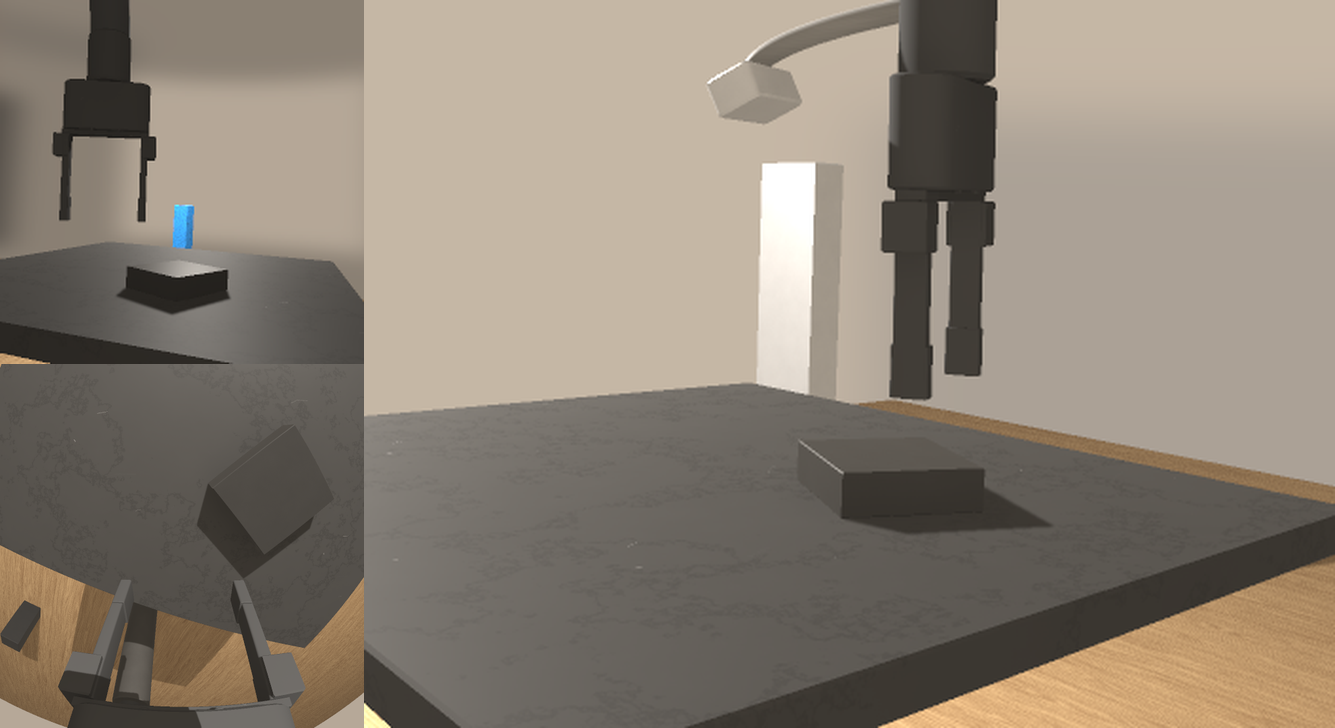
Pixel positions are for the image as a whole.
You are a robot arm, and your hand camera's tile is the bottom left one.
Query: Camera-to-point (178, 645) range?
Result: Estimated at 1.675 m.
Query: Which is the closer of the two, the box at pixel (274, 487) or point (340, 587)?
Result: The box at pixel (274, 487), it seems.
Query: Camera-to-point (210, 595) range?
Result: Looks like 0.323 m.
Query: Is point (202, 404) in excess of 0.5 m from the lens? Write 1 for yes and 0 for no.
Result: 0
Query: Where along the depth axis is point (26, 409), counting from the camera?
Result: About 0.202 m from the camera.
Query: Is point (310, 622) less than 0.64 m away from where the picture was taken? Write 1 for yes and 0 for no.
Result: 1
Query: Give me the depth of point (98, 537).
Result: Around 0.280 m.
